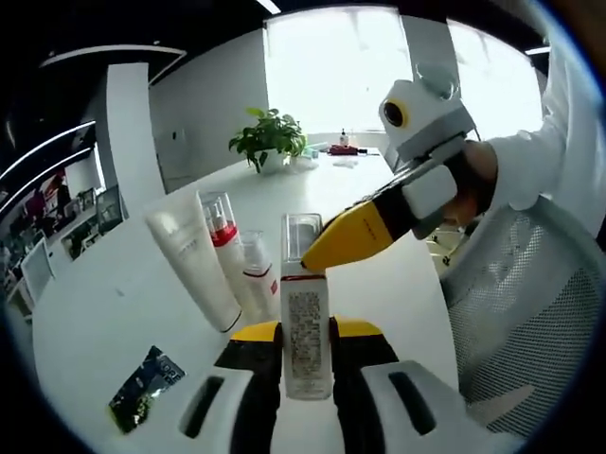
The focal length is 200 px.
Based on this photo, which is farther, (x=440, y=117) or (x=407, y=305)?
(x=407, y=305)

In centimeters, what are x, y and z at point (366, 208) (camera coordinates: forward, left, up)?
(10.0, -3.1, 1.0)

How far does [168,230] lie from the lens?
129 mm

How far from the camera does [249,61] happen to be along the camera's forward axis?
1.931 m

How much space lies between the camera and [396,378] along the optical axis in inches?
1.89

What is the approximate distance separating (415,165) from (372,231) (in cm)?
9.2

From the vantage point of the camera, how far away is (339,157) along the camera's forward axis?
4.104 feet

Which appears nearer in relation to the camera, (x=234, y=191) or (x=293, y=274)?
(x=293, y=274)

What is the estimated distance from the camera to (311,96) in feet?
6.792

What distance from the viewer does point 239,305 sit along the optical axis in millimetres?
218

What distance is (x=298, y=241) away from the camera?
0.122 m

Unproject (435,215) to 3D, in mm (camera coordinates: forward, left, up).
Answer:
(104, -79, 7)

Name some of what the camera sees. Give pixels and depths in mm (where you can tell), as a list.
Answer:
- tabletop [105,292]
- small sachet [144,387]
- white tube [194,260]: 152 mm

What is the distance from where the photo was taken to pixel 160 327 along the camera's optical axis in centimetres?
21.7

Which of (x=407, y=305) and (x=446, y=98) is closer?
(x=446, y=98)

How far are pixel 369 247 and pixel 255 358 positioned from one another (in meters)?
0.078

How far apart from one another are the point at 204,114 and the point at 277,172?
243.8 centimetres

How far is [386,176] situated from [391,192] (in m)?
0.774
